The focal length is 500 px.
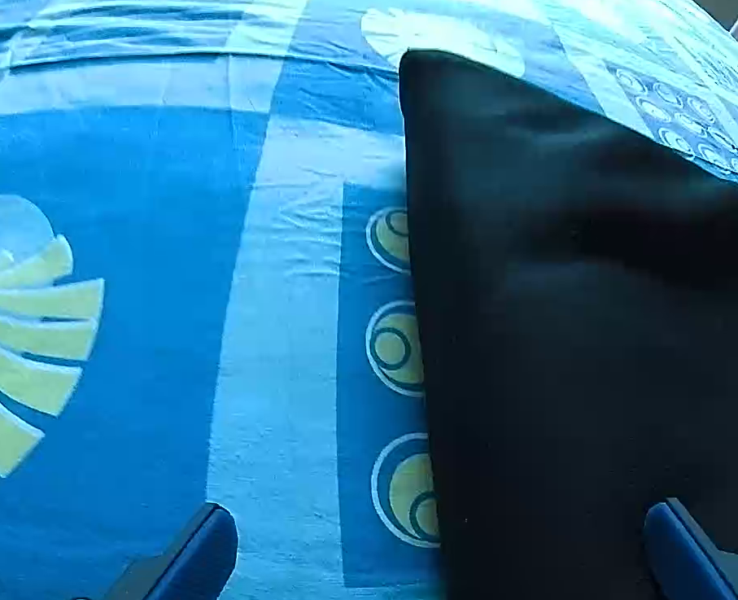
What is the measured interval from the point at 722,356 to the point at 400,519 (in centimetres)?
13.6

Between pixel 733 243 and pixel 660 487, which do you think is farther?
pixel 733 243

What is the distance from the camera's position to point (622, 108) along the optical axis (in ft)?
1.12

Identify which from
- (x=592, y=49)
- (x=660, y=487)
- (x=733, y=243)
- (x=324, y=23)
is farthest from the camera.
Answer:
(x=592, y=49)

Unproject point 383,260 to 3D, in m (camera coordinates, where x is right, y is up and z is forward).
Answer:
(0.006, 0.015, 0.195)

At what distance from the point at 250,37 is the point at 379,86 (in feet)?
0.31

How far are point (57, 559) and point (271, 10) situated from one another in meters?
0.34

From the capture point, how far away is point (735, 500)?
12.7 centimetres

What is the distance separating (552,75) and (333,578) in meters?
0.36

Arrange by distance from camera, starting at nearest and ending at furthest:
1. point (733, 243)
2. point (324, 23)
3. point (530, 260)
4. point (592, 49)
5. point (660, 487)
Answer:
1. point (660, 487)
2. point (530, 260)
3. point (733, 243)
4. point (324, 23)
5. point (592, 49)

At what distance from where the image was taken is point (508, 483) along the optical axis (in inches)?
4.73

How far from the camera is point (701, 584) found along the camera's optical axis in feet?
0.24

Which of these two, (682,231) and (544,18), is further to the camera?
(544,18)

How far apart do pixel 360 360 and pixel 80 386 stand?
0.314ft

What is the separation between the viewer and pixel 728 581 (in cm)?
6.5

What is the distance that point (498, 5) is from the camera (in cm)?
42.1

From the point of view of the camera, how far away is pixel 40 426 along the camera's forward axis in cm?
13.2

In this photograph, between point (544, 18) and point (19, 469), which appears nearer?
point (19, 469)

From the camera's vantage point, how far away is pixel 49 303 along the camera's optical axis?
0.16 metres

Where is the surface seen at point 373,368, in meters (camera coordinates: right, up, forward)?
(0.002, -0.023, 0.167)

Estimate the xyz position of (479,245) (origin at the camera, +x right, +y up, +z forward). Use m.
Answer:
(0.035, 0.018, 0.157)

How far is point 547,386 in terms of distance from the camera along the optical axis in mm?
132

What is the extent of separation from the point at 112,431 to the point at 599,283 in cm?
16.3
